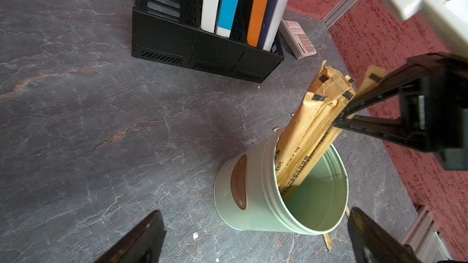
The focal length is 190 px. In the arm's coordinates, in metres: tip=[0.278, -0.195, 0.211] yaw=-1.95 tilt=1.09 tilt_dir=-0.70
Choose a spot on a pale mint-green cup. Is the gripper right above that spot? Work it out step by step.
Pale mint-green cup: pixel (251, 200)
Where the gripper would land: (177, 224)
Error right in the image ≈ 0.052 m
Error up in the image ≈ 0.021 m
Image right, in the arm's axes = (cos(yaw), sin(yaw)) = (cos(-1.95), sin(-1.95)) = (-0.370, -0.929)
Image up, in the arm's axes = (-sin(yaw), cos(yaw)) = (0.929, -0.370)
Move = error right · image right + error up · image up = 0.052 · (-0.370, -0.929) + 0.021 · (0.929, -0.370) = (0.000, -0.056) m
New position = tip + move = (0.278, -0.195) + (0.000, -0.056) = (0.278, -0.251) m
Distance to move = √(0.000² + (-0.056)²) = 0.056 m
Lined up (within 0.02 m)? 0.056 ≥ 0.02, so no
